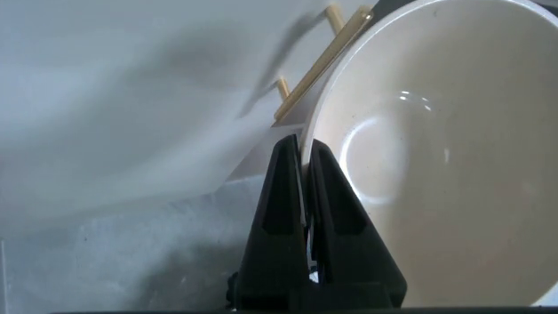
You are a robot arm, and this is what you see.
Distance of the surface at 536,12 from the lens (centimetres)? 11.4 cm.
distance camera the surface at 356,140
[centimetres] 15.8 cm.
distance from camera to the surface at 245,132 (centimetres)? 38.5 cm.
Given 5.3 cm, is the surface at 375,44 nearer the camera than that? No.
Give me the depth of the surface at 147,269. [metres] 0.658 m.
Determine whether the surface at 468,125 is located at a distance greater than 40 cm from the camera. No.
